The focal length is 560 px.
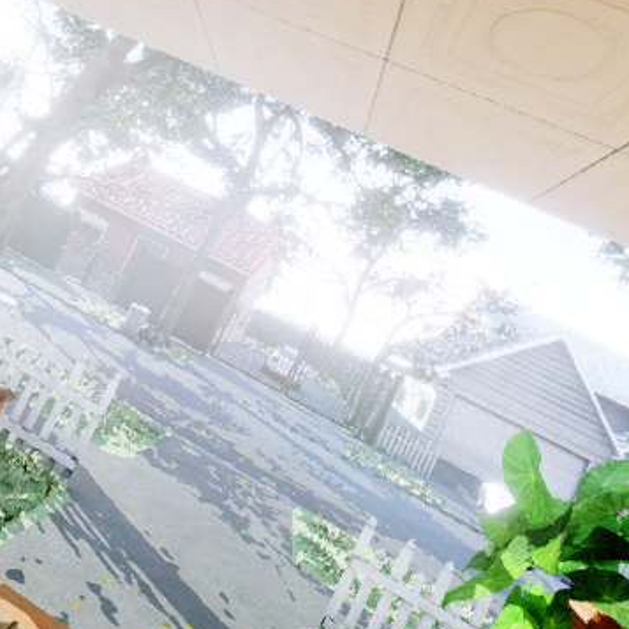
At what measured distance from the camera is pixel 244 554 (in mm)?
6629

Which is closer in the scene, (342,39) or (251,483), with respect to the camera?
(342,39)

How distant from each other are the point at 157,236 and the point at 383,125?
25.1 meters

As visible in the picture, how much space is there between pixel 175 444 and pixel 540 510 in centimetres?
701

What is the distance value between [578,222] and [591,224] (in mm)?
66

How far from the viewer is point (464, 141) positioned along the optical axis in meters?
2.94

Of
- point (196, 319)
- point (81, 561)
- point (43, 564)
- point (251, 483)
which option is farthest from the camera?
point (196, 319)

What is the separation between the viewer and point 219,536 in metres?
6.69

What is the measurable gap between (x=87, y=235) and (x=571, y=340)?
2688cm

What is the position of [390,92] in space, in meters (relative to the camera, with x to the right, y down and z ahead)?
(0.36, -1.10, 2.72)

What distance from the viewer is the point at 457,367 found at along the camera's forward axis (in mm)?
22878

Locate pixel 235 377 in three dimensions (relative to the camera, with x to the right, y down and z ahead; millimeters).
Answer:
(-2870, 2067, 19812)

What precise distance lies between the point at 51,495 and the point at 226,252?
21.9m

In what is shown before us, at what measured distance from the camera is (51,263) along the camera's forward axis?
20958 millimetres

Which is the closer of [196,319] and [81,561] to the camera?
[81,561]

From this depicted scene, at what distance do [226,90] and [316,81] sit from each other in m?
14.5

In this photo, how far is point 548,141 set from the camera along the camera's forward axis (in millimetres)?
2599

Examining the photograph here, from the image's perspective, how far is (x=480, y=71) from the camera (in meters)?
2.25

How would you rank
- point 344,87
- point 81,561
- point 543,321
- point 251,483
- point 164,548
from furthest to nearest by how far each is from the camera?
point 543,321 > point 251,483 > point 164,548 > point 81,561 > point 344,87

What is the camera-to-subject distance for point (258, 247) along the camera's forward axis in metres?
28.3

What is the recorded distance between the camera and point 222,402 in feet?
49.4

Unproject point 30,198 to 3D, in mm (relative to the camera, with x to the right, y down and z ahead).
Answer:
(-11611, -4728, 21069)

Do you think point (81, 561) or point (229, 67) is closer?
point (229, 67)
